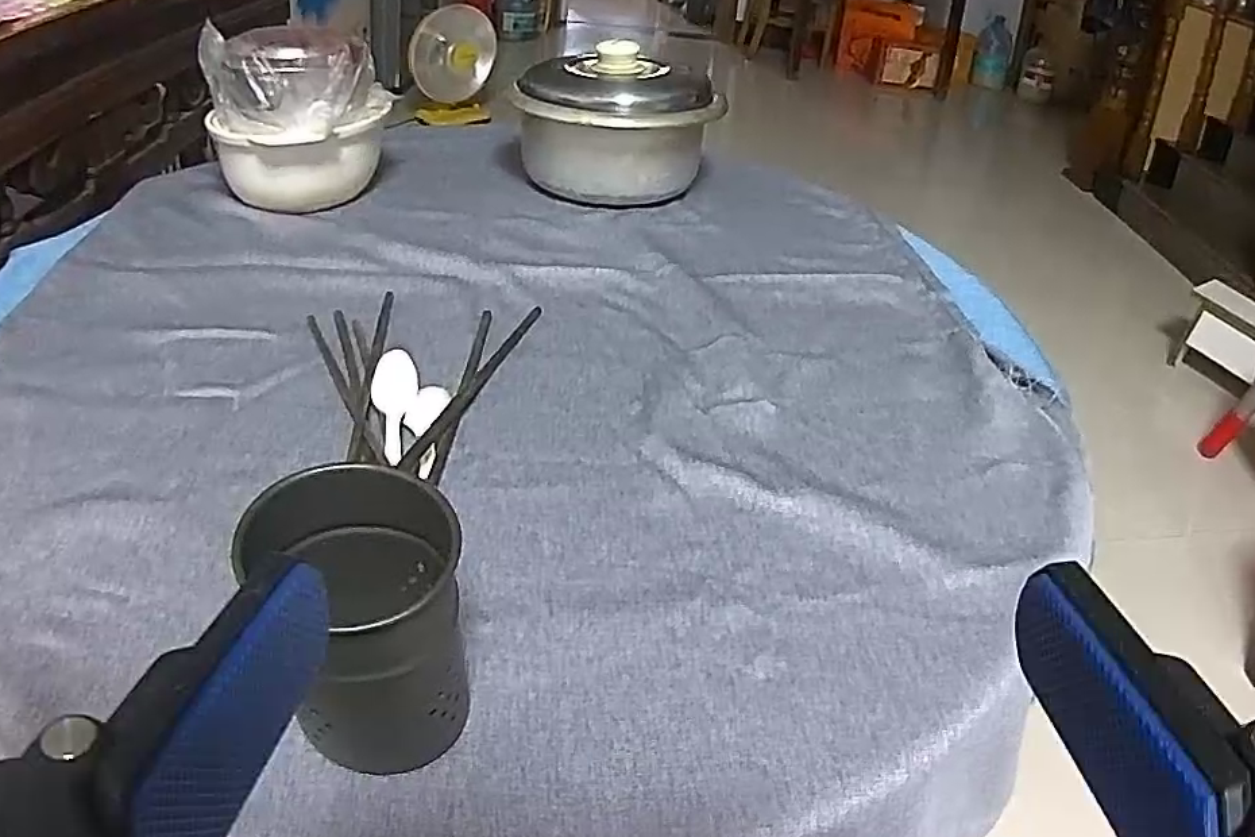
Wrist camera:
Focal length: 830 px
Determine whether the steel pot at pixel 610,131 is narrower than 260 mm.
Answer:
yes
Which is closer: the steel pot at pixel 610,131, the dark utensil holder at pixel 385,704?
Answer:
dark utensil holder
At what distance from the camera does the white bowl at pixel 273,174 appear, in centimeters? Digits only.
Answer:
66.5
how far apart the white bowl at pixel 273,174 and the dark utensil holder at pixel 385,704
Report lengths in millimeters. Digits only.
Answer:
550
